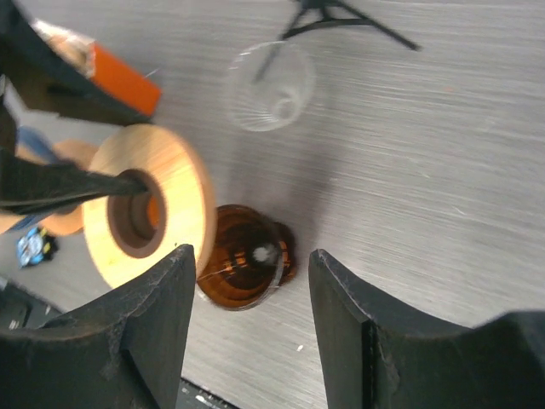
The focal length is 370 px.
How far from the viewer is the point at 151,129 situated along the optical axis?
0.776 ft

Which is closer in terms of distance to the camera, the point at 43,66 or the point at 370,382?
the point at 370,382

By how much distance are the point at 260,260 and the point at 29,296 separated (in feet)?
1.298

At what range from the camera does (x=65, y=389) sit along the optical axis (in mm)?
53

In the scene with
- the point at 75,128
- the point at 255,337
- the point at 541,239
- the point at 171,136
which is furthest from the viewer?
the point at 75,128

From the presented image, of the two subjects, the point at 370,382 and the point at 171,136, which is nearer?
the point at 370,382

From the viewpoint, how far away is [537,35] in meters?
0.370

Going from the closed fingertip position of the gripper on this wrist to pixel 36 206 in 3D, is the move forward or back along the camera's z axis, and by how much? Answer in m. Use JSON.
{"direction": "forward", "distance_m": 0.056}

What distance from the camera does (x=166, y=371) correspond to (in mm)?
99

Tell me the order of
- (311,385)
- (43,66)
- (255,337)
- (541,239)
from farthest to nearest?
1. (255,337)
2. (311,385)
3. (541,239)
4. (43,66)

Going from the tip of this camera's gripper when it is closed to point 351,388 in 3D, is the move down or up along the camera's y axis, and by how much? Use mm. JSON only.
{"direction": "down", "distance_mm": 21}

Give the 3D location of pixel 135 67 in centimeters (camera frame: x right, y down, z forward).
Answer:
(-20.1, -20.1, 53.4)

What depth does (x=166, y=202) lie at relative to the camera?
0.753 ft

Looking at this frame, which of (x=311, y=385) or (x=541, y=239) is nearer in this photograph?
(x=541, y=239)

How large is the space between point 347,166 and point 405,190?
0.067m

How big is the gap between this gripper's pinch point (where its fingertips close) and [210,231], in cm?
8.0

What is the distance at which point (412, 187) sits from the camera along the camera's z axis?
39.4cm

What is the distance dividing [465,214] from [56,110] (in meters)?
0.367

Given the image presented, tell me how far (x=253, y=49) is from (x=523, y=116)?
0.310 meters

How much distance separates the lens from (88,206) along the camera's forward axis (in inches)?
10.63

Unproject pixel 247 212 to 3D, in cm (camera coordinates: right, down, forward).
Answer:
(-2.6, 0.8, 37.1)

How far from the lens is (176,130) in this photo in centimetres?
50.1

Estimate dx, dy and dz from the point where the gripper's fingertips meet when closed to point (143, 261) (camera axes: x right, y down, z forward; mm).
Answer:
(-77, 18, 92)

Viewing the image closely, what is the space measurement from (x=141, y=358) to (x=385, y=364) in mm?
50

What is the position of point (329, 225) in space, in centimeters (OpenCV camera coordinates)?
(6.4, 2.4, 42.0)

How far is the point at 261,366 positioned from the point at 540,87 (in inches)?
16.28

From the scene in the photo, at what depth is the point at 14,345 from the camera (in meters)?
0.041
